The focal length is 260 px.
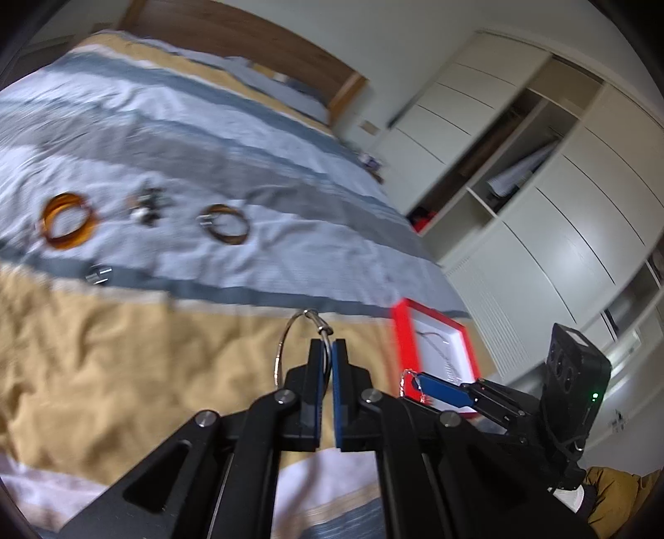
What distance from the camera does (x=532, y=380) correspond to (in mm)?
1223

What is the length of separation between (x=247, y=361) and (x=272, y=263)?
14.8cm

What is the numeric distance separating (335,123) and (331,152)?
1.053 metres

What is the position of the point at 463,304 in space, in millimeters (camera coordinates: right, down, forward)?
(415, 79, 701)

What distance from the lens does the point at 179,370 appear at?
0.585ft

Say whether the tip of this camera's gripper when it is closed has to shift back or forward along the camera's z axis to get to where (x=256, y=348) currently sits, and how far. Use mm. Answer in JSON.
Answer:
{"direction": "forward", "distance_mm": 112}

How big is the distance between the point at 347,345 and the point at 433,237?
1593mm

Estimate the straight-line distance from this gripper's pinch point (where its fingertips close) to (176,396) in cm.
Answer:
13.5

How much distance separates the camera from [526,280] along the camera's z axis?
101.6cm

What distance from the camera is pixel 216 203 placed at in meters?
0.345

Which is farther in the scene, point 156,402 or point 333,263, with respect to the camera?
point 333,263

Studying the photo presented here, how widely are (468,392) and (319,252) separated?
0.308m

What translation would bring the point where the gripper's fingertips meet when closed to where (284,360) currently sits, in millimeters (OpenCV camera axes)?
(-45, 50, 123)

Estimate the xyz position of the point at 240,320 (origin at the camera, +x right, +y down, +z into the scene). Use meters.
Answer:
(-0.091, 0.043, 0.251)

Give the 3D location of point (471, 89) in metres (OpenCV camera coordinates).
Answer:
(1.079, -1.428, 1.289)

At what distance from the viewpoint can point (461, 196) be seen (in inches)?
57.54

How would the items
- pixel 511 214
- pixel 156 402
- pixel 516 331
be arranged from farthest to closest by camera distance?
pixel 511 214 > pixel 516 331 > pixel 156 402

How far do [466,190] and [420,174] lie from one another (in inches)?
14.29

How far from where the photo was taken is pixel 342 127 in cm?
182.1

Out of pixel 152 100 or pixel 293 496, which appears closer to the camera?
pixel 293 496

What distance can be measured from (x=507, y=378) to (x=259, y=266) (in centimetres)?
133.0

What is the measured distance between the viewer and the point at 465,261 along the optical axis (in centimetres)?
131.6

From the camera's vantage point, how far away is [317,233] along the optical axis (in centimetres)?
44.8

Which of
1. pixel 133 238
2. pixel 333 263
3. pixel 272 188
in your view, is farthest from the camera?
pixel 272 188

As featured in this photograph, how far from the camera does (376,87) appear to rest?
1578 mm

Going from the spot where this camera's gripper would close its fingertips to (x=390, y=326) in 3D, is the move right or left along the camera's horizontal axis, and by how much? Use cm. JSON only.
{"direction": "right", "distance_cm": 10.5}
